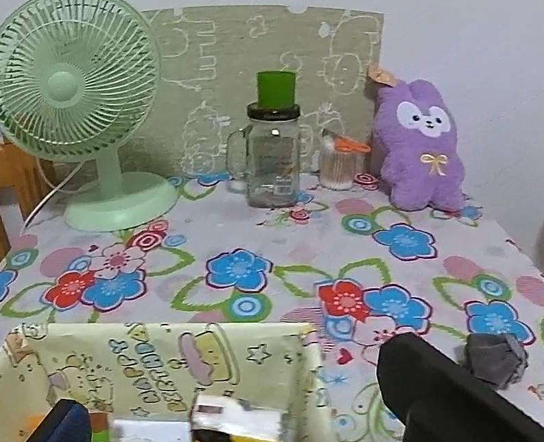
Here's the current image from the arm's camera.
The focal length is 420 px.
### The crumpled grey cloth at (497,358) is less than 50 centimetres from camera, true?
Yes.

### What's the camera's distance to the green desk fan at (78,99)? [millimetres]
About 421 millimetres.

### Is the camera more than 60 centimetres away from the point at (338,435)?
No.

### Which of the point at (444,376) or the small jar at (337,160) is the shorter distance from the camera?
The point at (444,376).

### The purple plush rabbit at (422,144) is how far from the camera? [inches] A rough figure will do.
About 23 inches.

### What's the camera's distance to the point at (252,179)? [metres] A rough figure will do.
About 0.59 metres.

